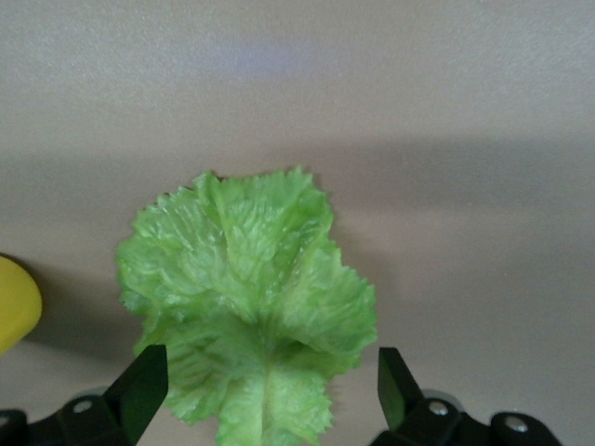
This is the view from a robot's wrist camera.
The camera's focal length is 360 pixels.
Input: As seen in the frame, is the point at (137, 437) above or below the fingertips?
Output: below
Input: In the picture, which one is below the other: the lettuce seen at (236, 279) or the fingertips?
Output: the fingertips
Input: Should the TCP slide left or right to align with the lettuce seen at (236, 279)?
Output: left
